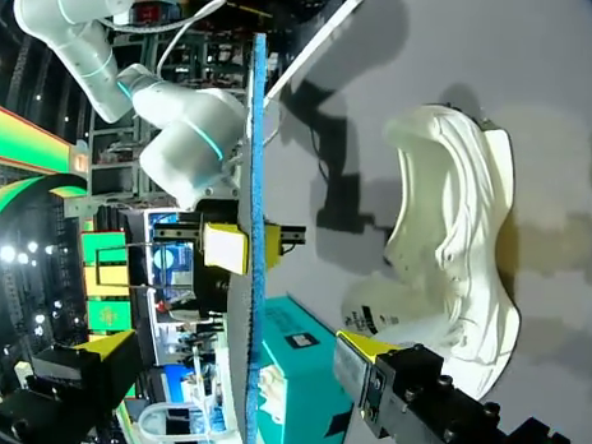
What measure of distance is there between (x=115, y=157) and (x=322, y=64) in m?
2.047

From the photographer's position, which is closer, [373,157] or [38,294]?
[373,157]

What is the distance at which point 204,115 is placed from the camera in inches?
13.94

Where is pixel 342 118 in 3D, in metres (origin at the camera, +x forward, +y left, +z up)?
(0.466, -0.090, 0.189)

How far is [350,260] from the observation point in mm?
465

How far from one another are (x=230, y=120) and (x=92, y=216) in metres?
6.591

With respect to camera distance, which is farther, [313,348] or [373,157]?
[313,348]

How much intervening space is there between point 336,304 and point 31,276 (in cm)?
649.6

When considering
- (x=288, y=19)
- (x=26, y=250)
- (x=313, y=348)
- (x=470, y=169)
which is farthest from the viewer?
(x=26, y=250)

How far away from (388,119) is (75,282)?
7.352 metres

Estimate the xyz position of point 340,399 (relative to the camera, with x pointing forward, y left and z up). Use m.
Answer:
(0.404, -0.092, -0.312)

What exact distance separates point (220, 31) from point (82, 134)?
5008 millimetres

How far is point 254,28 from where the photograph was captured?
230.9cm

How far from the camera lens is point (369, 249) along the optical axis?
41.5 centimetres

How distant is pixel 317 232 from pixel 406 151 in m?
0.377

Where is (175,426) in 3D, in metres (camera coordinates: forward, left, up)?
(4.124, 2.387, -4.407)

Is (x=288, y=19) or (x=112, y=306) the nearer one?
(x=288, y=19)

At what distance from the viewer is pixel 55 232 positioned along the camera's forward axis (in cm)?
455.4

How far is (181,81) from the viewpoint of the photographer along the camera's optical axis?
209.2 centimetres

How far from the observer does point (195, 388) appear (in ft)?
16.697

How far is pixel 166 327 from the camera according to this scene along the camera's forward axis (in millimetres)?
5741

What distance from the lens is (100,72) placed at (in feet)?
1.244

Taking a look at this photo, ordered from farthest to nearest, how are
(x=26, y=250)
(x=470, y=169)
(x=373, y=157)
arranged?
(x=26, y=250)
(x=373, y=157)
(x=470, y=169)
